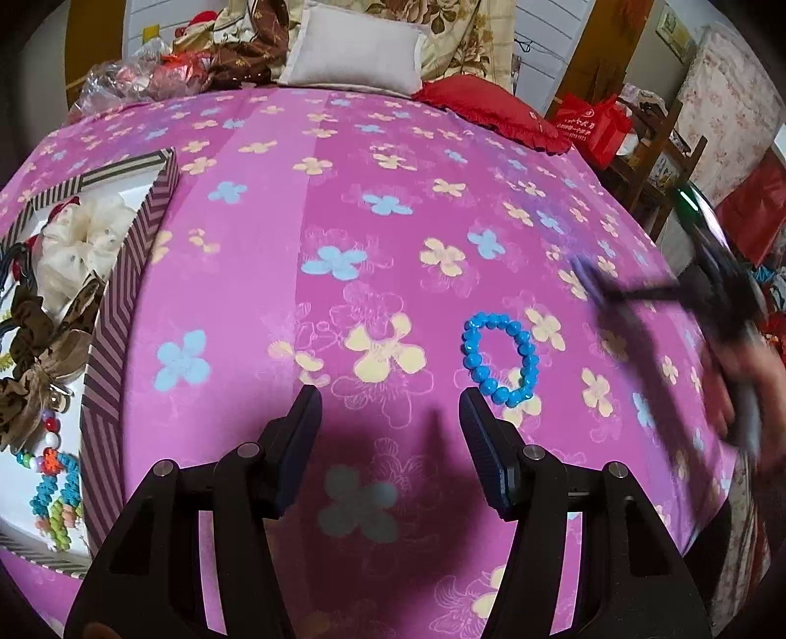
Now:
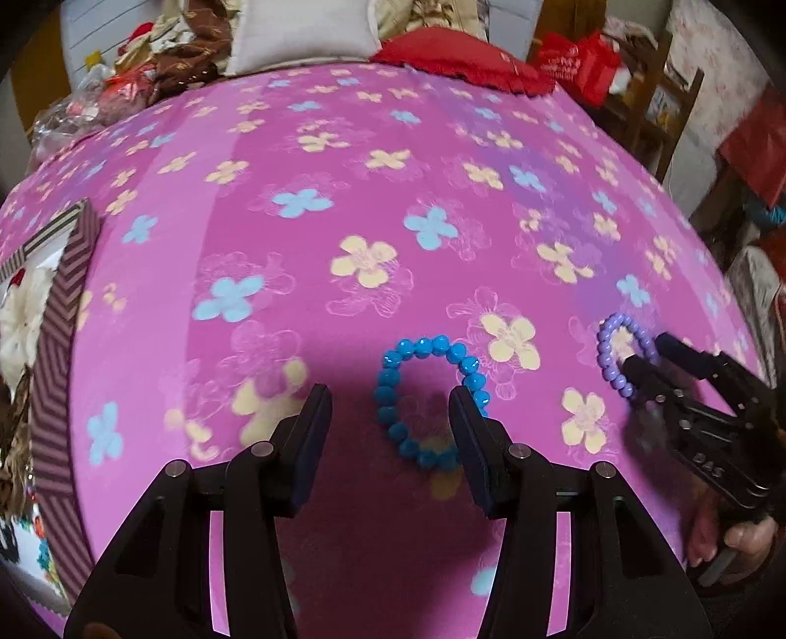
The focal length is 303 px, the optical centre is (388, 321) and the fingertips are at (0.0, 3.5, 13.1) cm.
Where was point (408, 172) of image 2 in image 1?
[465, 200]
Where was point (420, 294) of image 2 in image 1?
[484, 287]
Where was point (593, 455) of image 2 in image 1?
[605, 419]
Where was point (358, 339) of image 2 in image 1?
[445, 309]
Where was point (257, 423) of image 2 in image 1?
[370, 358]
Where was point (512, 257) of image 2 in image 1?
[542, 275]
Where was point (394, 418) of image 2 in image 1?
[477, 363]
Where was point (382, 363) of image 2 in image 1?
[466, 326]
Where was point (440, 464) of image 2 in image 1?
[511, 400]
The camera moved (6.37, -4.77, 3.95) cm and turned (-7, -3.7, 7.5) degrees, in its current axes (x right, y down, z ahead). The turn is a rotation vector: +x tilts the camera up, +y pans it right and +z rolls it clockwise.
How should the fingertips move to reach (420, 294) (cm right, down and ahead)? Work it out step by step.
Match in image 1: (484, 287)
Lens distortion: small
Without the rotation = (484, 287) rotated by (7, 3.7, -7.5) degrees = (501, 233)
Parallax in x = 501 − 420 = 81 px
Pixels from centre = 501 − 388 = 113 px
Depth = (focal length × move right − pixels from centre × move ahead) ÷ parallax = (303 × 6.37 − 113 × 3.95) ÷ 81 = (1930.11 − 446.35) ÷ 81 = 1483.76 ÷ 81 = 18.3 cm
Right of the camera = (x − centre x) × depth ÷ focal length = (420 − 388) × 18.3 ÷ 303 = 1.9 cm
Down from the camera = (y − centre y) × depth ÷ focal length = (294 − 321) × 18.3 ÷ 303 = -1.6 cm
Offset = (right, down, depth) − fingertips = (1.9, -1.6, 18.3) − (0.0, 3.5, 13.1) = (1.9, -5.1, 5.2) cm
Would closing now pinch that exact spot? no
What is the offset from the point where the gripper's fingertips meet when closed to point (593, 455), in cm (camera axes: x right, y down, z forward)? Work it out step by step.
Match in image 1: (605, 419)
Lens distortion: too large to triangulate
Depth ≈ 13.2 cm
Right of the camera ≈ 11.8 cm
Down from the camera ≈ 7.7 cm
Offset = (right, down, depth) − fingertips = (11.8, 7.7, 13.2) − (0.0, 3.5, 13.1) = (11.8, 4.2, 0.1) cm
Would closing now pinch that exact spot? no
